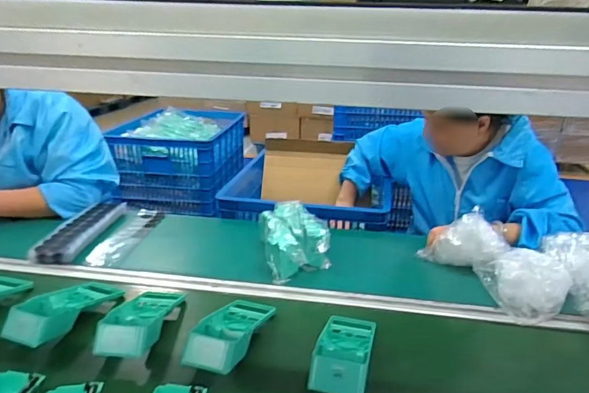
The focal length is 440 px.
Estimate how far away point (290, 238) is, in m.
0.951
